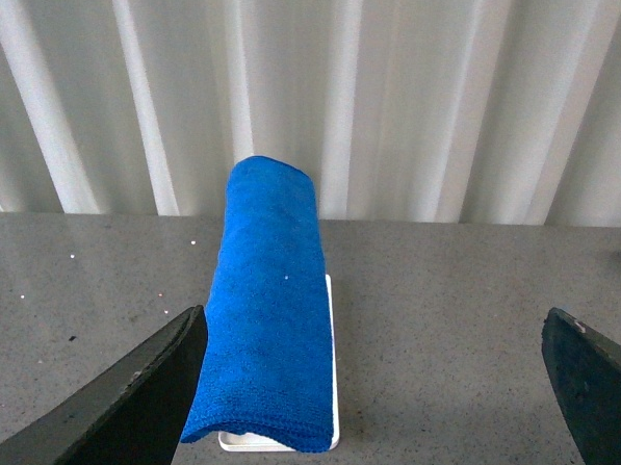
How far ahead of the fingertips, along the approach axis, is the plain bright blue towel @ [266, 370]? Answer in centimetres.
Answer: 11.8 centimetres
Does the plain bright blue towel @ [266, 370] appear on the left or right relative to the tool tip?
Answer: left
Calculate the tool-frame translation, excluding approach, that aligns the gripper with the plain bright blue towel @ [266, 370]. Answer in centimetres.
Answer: 5.3 centimetres to the left, 14.6 centimetres down
